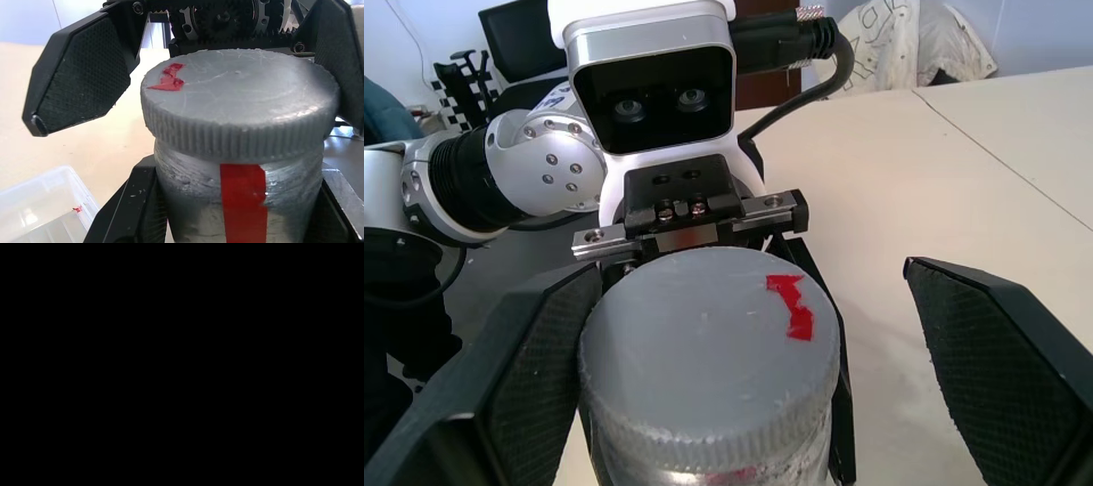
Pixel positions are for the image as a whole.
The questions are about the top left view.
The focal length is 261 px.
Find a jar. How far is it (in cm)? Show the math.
Pixel: (240, 235)
Opposite edges: (158, 175), (321, 175)
Span in pixels = 321 − 158 = 163 px
Actual span ≈ 4.2 cm
Distance from the camera = focal length × actual span ÷ span in pixels = 261 × 4.2 ÷ 163 = 6.7 cm
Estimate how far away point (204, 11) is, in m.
0.11
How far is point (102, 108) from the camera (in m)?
0.09
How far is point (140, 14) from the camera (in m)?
0.10
